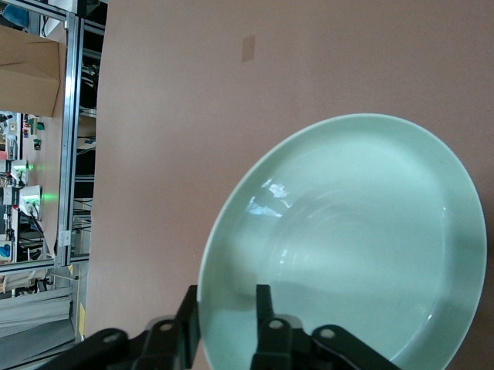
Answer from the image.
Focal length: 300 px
Robot, how far up or down in your own frame do you need to shift to line up with the plate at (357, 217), in inches?
Up 1.8 inches.

what sideways move puts the gripper in line with the plate, in inches?
Right 2.8 inches.

Please estimate how far the plate lies ahead of the gripper tips along its pointing axis. In inches, please.
Roughly 0.3 inches.

